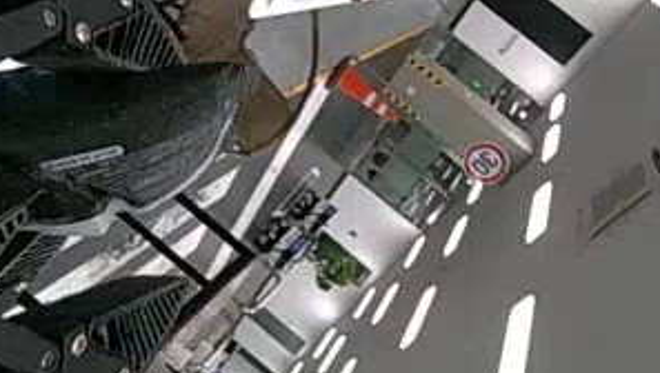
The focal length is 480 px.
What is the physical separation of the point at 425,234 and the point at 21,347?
33.521 ft

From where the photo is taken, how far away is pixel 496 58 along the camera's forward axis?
28.619ft

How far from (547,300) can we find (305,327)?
21.604 ft

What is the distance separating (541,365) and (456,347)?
1618mm

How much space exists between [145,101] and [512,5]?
933.8 centimetres

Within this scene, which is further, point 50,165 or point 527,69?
point 527,69

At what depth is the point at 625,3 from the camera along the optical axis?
766.1cm

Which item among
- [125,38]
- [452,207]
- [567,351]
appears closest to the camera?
[125,38]

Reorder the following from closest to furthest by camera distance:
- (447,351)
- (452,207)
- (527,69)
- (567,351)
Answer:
(567,351) → (447,351) → (527,69) → (452,207)

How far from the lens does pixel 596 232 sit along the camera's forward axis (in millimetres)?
3763

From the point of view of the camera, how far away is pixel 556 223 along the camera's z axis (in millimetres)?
4665

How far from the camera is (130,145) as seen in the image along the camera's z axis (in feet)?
0.510

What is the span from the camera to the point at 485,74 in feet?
29.137

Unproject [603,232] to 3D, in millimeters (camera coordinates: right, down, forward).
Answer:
(2159, 361, 3692)

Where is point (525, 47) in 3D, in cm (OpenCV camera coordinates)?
(351.7, -250.0, 848.5)

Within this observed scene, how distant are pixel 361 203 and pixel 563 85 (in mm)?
4358

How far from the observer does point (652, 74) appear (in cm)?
520.7

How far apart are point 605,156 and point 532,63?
4333mm

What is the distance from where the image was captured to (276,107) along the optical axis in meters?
1.943

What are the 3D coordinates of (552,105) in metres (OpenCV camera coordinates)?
(3.998, -1.461, 8.469)

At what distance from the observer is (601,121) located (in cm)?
568.7

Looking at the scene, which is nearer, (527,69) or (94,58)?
(94,58)

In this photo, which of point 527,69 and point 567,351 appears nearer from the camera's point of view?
point 567,351
